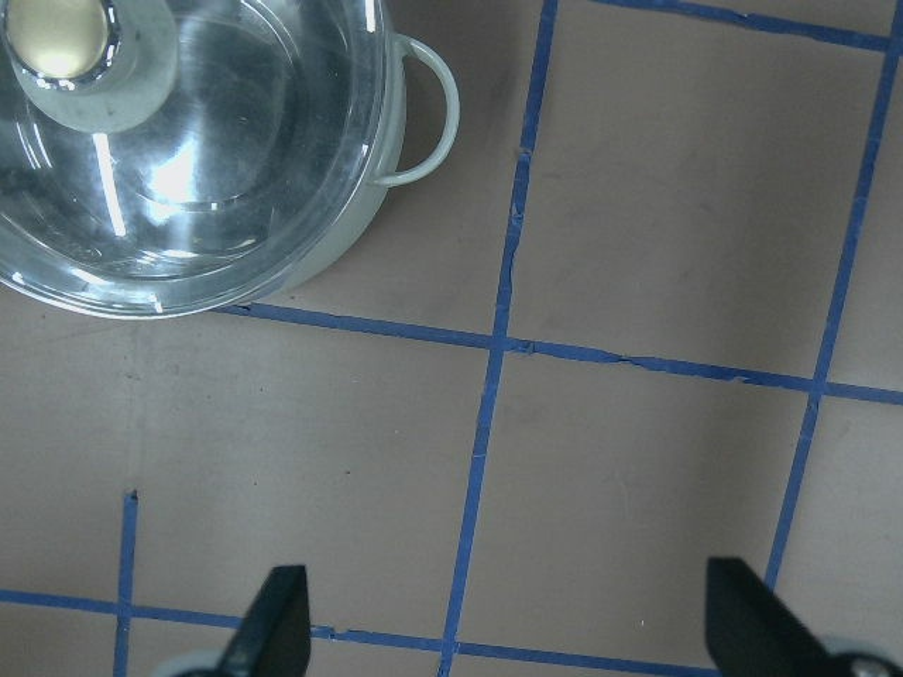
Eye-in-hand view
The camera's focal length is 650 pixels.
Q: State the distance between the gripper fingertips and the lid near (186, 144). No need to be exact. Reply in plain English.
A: Distance is 0.31 metres.
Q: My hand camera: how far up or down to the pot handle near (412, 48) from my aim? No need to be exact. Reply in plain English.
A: You need 0.18 metres up.
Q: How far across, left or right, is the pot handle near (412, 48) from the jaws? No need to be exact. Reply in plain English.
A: That's 0.03 metres to the left.
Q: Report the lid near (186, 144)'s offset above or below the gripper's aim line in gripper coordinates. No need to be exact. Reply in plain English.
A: Move the gripper 0.15 metres up.
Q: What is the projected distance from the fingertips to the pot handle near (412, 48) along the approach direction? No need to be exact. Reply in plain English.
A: Around 0.17 metres forward.
